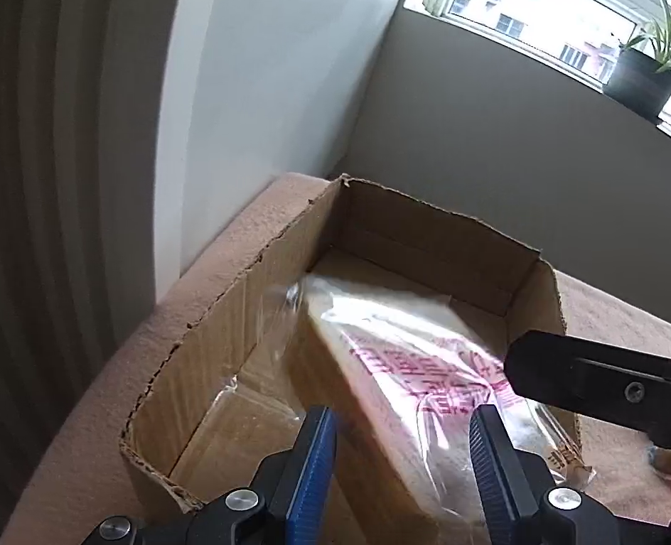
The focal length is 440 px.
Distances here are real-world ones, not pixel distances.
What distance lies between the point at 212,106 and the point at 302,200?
0.541 feet

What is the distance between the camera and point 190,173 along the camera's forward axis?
25.8cm

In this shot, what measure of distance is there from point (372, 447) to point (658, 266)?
3.206 ft

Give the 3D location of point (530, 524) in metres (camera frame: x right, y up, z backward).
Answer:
(0.032, -0.043, -0.061)

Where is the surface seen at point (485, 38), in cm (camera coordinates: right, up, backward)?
(24.9, 42.3, -66.3)

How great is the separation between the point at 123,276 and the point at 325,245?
0.478 ft

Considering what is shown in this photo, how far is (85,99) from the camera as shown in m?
0.187

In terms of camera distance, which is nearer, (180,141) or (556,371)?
(556,371)

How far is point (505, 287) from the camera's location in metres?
0.311

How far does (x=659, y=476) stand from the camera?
0.724 feet

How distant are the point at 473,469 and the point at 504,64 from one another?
767 millimetres

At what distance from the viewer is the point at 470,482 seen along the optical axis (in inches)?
3.70

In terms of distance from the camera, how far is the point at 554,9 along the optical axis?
1.164m

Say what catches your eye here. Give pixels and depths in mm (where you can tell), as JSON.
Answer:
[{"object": "potted plant", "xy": [647, 74], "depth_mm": 597}, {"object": "bread pack", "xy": [405, 401]}, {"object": "box", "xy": [213, 344], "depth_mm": 183}]

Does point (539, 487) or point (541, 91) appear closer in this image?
point (539, 487)

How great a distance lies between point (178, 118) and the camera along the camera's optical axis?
0.669 feet

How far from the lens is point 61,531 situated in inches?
5.39

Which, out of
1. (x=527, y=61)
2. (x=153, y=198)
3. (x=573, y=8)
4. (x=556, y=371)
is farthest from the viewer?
(x=573, y=8)
